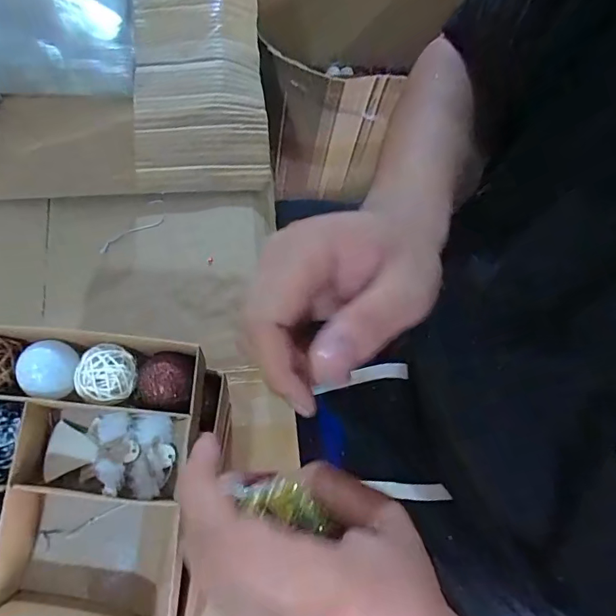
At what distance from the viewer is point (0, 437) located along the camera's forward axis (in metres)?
0.25

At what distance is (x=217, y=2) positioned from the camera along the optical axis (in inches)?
21.67

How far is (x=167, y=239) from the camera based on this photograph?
0.47 meters

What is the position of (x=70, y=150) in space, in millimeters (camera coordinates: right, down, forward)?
(-254, -167, 467)

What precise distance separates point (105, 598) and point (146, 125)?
1.454 ft

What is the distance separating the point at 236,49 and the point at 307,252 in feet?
1.41

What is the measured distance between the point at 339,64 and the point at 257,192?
1.00 meters

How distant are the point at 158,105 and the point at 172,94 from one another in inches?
0.80

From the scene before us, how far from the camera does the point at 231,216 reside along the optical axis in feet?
1.62

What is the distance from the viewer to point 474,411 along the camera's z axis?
354 mm

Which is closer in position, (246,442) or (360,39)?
(246,442)

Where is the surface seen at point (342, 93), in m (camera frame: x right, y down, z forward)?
(0.042, -0.294, 0.667)

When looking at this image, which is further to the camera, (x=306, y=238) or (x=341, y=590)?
(x=306, y=238)

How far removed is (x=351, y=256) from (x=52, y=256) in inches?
14.74

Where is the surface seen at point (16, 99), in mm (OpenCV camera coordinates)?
(-313, -223, 463)

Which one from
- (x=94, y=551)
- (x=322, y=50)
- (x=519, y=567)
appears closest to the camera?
(x=94, y=551)

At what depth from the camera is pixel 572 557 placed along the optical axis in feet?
0.99

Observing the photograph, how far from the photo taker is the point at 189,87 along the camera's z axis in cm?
50.9

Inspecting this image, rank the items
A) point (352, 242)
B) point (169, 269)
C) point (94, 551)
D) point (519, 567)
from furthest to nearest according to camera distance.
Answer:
point (169, 269) → point (519, 567) → point (94, 551) → point (352, 242)

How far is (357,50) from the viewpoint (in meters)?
1.32

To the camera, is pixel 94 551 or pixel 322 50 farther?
pixel 322 50

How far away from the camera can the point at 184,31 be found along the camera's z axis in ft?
1.75

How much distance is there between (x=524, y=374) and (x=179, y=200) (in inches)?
14.15
